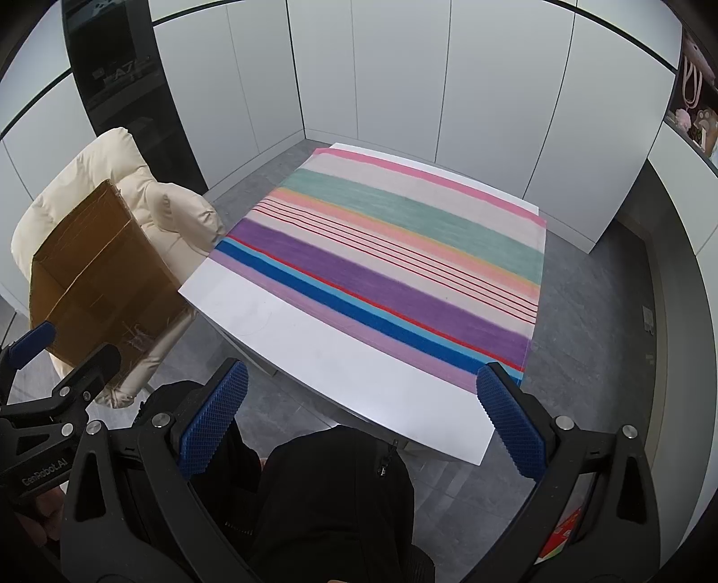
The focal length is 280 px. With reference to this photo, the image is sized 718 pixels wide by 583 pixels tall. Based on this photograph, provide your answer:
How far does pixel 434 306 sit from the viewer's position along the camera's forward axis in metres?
0.414

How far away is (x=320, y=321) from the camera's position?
409 mm

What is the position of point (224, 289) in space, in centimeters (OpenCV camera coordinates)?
(-23.9, 1.2, 44.5)

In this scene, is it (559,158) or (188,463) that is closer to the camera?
(188,463)

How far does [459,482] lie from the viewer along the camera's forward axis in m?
0.620

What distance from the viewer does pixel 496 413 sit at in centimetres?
8.6

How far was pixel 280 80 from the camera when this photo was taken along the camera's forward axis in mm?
1254

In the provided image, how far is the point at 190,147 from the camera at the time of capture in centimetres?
107.7

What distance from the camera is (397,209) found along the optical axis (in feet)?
1.762

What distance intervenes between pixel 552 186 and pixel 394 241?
3.258 feet

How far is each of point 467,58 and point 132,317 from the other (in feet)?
4.334

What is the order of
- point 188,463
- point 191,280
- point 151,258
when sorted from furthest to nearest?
point 191,280 > point 151,258 > point 188,463

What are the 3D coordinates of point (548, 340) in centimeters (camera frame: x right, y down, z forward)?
(69.1, 21.3, 84.4)

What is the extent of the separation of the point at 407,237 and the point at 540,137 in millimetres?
896

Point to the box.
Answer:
(98,277)

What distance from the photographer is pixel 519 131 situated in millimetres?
887

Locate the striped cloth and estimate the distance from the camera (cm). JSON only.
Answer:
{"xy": [390, 259], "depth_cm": 46.7}

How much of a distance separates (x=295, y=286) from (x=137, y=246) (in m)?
0.276

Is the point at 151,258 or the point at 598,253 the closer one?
the point at 151,258
